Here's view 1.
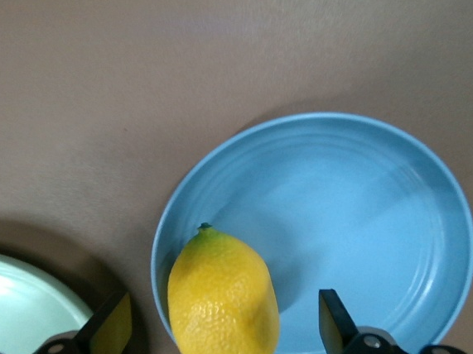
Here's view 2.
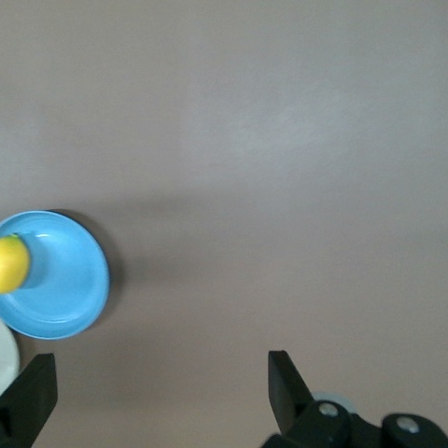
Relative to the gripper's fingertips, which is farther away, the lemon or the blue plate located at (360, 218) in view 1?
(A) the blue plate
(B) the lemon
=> A
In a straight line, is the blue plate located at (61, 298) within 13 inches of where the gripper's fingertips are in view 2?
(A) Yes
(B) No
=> B
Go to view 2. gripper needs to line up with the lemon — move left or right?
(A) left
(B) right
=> A
